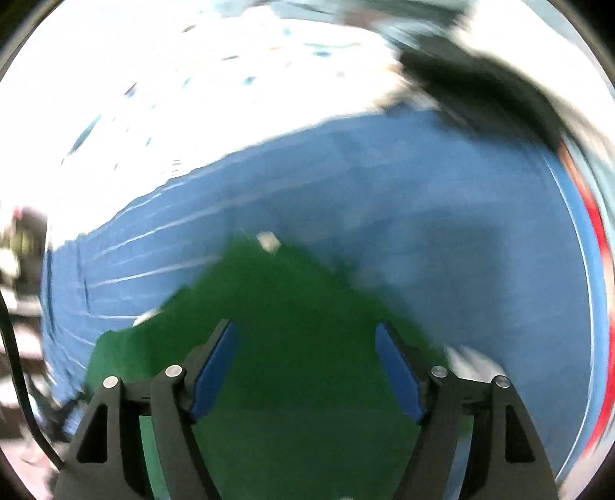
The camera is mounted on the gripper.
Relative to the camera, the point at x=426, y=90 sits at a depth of 26 centimeters.
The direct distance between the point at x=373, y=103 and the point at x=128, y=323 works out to 54 centimeters.
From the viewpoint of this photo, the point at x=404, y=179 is 24 centimeters away.
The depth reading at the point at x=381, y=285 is 23 centimeters.
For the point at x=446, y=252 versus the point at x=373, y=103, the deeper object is the point at x=373, y=103.
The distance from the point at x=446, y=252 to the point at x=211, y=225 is 29 centimeters.
